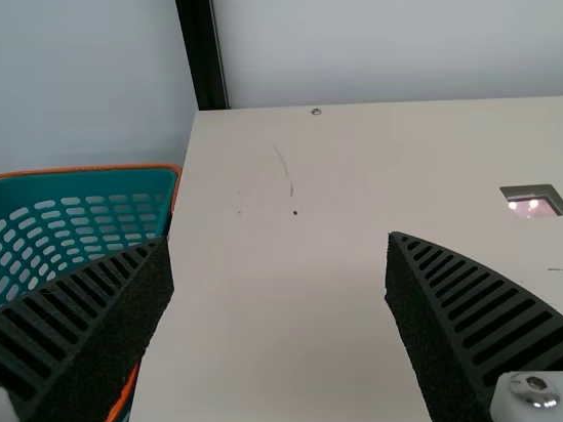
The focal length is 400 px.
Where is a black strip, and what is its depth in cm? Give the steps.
Location: (199, 51)
Edge pixels: (188, 57), (218, 51)
Span in the image = √((218 − 188)² + (57 − 51)²) = 31 px
Physical span ≈ 4.0 cm
Depth = focal length × physical span ÷ span in the image = 400 × 4.0 ÷ 31 = 51.6 cm
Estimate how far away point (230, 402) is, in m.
0.29
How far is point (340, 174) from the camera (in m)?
0.46
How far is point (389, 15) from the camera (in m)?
0.54
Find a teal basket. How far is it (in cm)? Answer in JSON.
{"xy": [44, 224], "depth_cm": 58.4}
